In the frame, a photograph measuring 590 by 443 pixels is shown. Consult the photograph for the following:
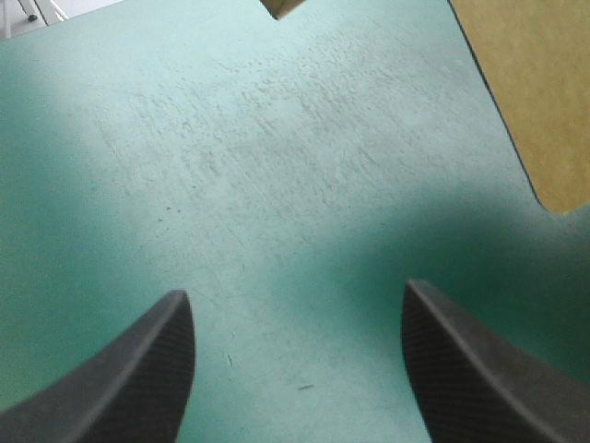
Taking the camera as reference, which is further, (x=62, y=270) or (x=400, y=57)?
(x=400, y=57)

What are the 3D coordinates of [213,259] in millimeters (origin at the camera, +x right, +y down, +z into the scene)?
(-60, 47, 350)

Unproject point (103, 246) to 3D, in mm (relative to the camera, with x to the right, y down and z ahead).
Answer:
(-151, 39, 368)

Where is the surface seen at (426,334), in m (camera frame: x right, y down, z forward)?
(0.029, 0.030, 0.100)

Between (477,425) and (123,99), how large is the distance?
0.50 m

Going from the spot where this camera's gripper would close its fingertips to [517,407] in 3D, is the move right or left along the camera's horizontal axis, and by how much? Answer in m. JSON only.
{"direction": "right", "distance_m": 0.030}

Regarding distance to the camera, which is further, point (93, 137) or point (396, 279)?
point (93, 137)

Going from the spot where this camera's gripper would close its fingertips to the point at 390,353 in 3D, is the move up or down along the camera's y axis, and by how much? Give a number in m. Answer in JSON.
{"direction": "down", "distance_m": 0.066}

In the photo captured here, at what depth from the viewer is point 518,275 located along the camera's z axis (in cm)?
32.0

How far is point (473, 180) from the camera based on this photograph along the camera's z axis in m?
0.38

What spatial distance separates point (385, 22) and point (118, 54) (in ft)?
1.10

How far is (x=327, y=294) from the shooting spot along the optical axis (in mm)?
322

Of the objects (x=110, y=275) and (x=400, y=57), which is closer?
(x=110, y=275)

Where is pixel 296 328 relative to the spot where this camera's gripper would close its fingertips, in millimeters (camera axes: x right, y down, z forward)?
(2, 56, 187)

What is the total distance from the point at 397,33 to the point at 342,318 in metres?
0.38

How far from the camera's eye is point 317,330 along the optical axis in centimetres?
30.5

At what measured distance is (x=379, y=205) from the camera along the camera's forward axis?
1.221ft

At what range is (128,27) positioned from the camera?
620 mm

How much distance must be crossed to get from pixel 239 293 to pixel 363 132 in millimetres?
200

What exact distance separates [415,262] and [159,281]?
0.19 m

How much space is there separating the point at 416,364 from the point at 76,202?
1.215 feet

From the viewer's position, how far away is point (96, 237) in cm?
37.6

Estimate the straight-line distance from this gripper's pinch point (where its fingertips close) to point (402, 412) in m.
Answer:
0.18

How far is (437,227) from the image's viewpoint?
352 mm

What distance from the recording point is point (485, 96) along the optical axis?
45.4 cm
